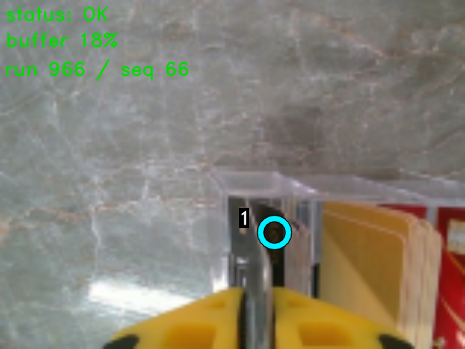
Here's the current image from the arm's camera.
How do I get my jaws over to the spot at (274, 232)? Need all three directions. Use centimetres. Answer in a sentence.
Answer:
To touch the spot at (274, 232), the robot must shift its gripper 0.5 centimetres right, 1.3 centimetres up and 1.8 centimetres forward.
